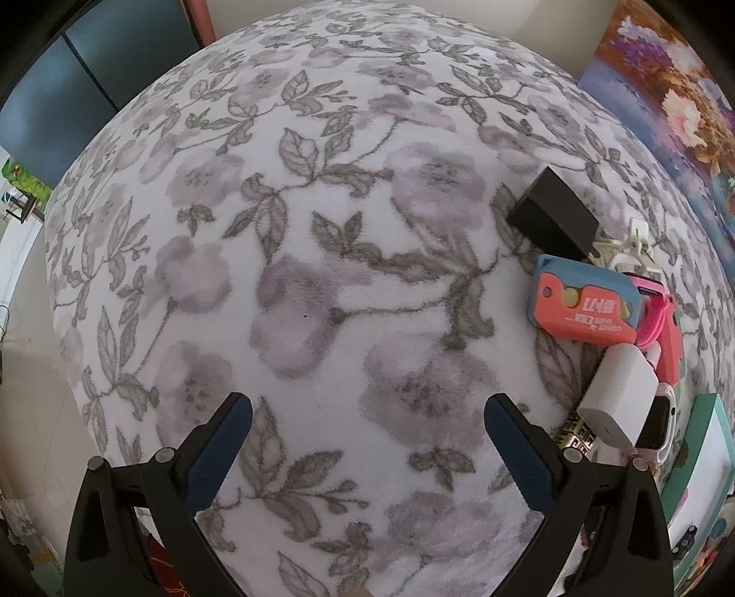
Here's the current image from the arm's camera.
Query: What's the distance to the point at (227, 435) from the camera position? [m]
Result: About 0.083 metres
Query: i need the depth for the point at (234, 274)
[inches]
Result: About 5.8 inches
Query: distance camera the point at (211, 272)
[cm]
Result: About 14.9 centimetres
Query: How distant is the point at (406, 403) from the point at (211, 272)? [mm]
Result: About 132 millimetres
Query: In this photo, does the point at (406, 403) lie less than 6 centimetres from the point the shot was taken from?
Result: No
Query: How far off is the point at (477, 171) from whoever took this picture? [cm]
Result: About 16.1 centimetres
